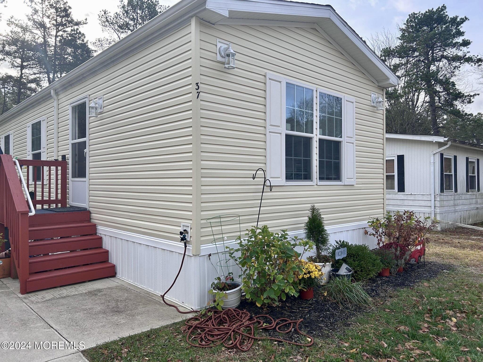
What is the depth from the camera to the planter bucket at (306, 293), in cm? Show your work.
Edges: (299, 293), (313, 293)
Real span across the line of sight ≈ 17.4 cm
Span in pixels = 313 - 299 = 14 px
Focal length ≈ 350 px
Depth = focal length × real span / span in pixels = 350 × 17.4 / 14 = 435.0 cm
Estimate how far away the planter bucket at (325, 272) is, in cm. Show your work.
Edges: (322, 263), (322, 284)
Real span across the line of sight ≈ 30.0 cm
Span in pixels = 284 - 263 = 21 px
Depth = focal length × real span / span in pixels = 350 × 30.0 / 21 = 500.0 cm
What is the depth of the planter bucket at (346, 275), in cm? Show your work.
Edges: (329, 273), (352, 274)
Real span across the line of sight ≈ 32.0 cm
Span in pixels = √((352 - 329)² + (274 - 273)²) = 23 px
Depth = focal length × real span / span in pixels = 350 × 32.0 / 23 = 487.0 cm
